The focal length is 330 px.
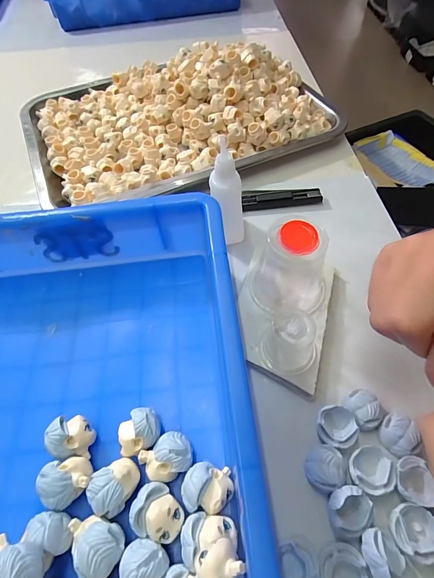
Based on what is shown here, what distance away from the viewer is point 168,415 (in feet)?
0.738

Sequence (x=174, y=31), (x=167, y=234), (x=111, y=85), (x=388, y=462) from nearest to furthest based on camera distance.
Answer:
(x=388, y=462) < (x=167, y=234) < (x=111, y=85) < (x=174, y=31)

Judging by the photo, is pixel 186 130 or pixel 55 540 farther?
pixel 186 130

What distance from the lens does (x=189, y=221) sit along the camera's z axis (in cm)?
26.1

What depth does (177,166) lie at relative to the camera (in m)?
0.337

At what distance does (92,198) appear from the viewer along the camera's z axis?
1.036 feet

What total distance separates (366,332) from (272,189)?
0.166 meters

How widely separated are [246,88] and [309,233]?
23.4cm

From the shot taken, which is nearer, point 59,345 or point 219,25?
point 59,345

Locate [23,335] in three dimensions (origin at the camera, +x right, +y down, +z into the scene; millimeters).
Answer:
(-148, 35, 257)

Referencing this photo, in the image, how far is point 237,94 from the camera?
0.344 meters

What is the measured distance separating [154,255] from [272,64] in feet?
1.040

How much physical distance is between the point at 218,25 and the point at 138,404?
721 mm

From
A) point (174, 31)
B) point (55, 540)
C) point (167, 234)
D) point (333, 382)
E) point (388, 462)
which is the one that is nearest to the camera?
point (55, 540)

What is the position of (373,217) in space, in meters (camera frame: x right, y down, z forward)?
(0.152, -0.071, 0.314)

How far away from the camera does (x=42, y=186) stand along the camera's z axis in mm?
344

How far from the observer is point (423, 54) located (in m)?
1.879

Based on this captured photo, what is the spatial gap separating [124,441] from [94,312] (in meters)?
0.107

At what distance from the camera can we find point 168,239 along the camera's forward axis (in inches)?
10.93

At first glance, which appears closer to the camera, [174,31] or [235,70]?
[235,70]

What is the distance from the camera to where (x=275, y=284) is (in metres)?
0.265

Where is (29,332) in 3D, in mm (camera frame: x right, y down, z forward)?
(-145, 33, 259)

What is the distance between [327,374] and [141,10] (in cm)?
69.3
